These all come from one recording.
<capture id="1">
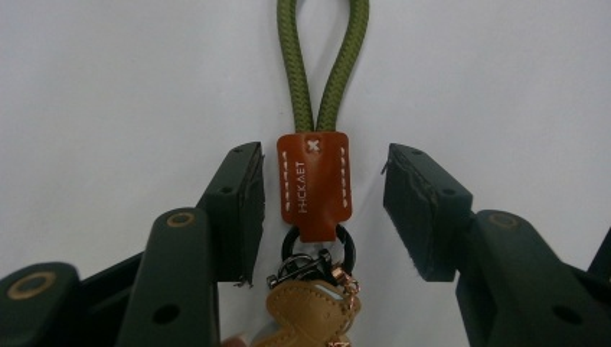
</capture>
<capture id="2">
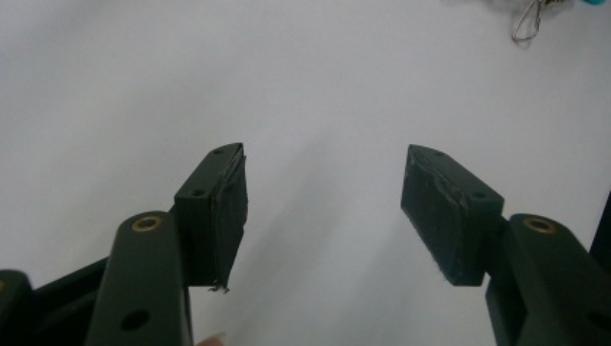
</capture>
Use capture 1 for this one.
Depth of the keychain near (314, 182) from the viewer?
110 millimetres
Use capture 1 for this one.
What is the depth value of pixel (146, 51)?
111 millimetres
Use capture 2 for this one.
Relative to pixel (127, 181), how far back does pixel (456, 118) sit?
33 millimetres
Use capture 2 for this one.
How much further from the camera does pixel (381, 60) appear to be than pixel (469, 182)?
108 millimetres
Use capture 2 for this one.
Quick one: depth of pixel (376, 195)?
163 millimetres
